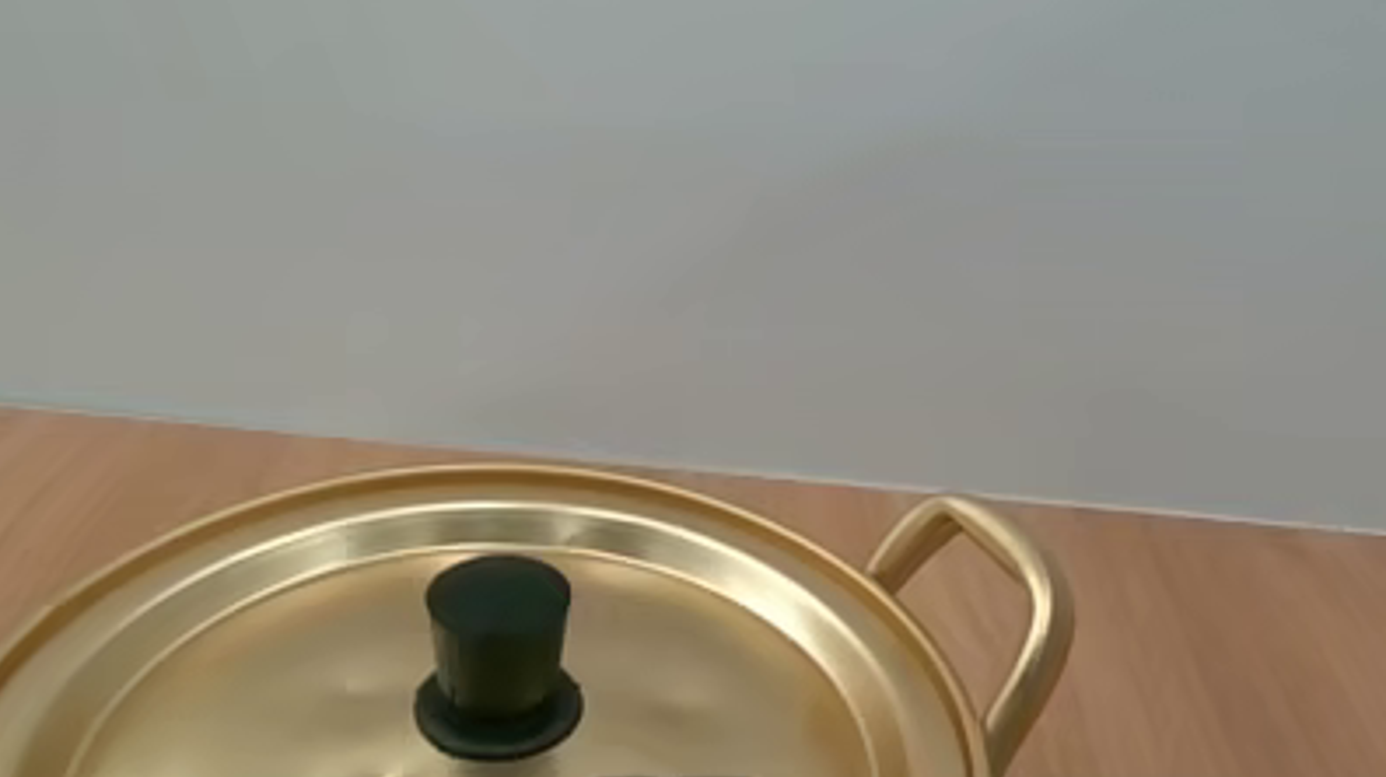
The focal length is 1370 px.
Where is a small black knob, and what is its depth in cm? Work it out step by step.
Location: (505, 659)
Edges: (480, 556), (505, 761)
Apparent size = sqrt((505 - 480)**2 + (761 - 556)**2) = 207 px
Physical size ~ 3.2 cm
Depth = focal length * physical size / apparent size = 1370 * 3.2 / 207 = 21.2 cm
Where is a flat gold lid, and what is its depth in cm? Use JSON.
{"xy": [236, 771], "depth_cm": 21.3}
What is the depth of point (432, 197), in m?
0.393
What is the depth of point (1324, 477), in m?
0.454
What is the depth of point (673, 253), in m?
0.405
